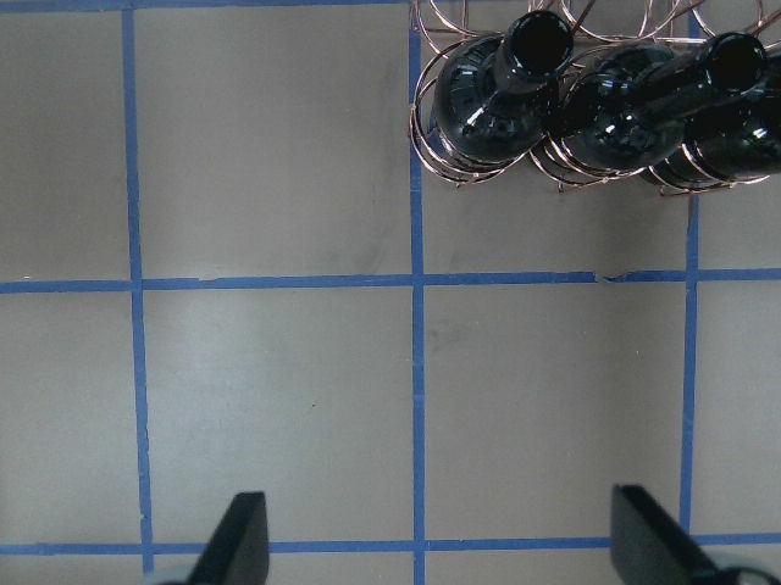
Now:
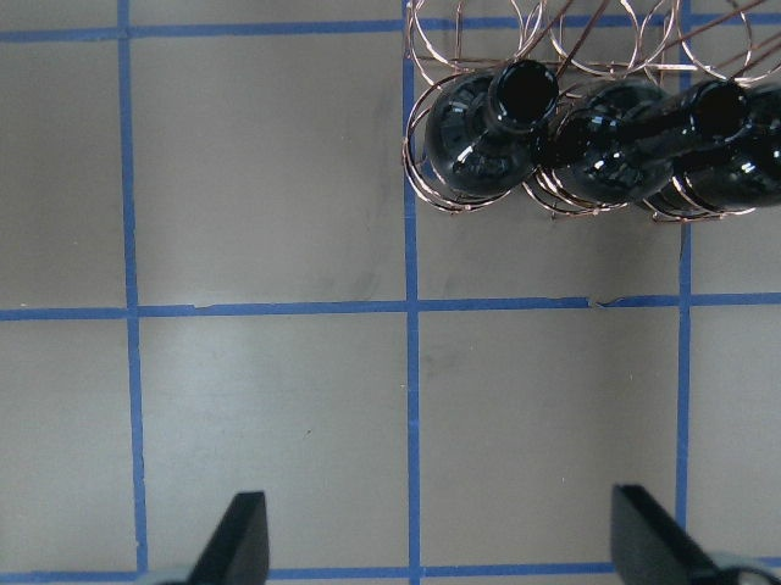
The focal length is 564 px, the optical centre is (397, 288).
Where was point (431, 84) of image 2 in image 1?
[438, 53]
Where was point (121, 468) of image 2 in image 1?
[126, 441]
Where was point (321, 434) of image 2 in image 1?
[326, 408]
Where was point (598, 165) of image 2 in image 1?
[609, 129]
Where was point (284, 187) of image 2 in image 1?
[290, 159]
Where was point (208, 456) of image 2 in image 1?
[212, 429]
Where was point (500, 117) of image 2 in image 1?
[514, 70]
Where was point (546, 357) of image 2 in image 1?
[551, 332]
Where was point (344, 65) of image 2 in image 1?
[350, 35]
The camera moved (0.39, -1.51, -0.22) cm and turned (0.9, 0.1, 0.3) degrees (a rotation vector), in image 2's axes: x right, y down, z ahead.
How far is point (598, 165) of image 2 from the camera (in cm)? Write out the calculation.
Match in image 1: (609, 129)
Lens distortion: small
Without the rotation = (609, 129) rotated by (-0.9, -0.1, -0.3) degrees = (606, 138)
Parallax in y = 138 - 165 = -27 px
Pixels from centre = 138 - 288 = -150 px
Depth = (focal length * move down - pixels from centre * move ahead) / parallax = (564 * (-1.51) - (-150) * (-0.22)) / (-27) = (-851.64 - 33) / (-27) = -884.64 / (-27) = 32.8 cm
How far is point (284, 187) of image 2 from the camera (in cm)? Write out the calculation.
Match in image 1: (290, 159)
Lens distortion: small
Without the rotation = (290, 159) rotated by (-0.9, -0.1, -0.3) degrees = (289, 169)
Parallax in y = 169 - 187 = -18 px
Pixels from centre = 169 - 288 = -119 px
Depth = (focal length * move down - pixels from centre * move ahead) / parallax = (564 * (-1.51) - (-119) * (-0.22)) / (-18) = (-851.64 - 26.18) / (-18) = -877.82 / (-18) = 48.8 cm
